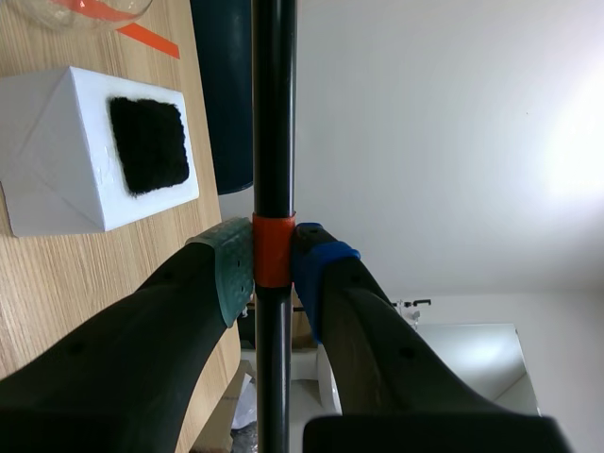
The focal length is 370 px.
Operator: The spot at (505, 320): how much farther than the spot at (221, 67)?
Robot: Just about 171 centimetres.
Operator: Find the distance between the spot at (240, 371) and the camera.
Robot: 205 centimetres, roughly.
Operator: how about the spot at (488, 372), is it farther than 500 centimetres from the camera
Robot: no
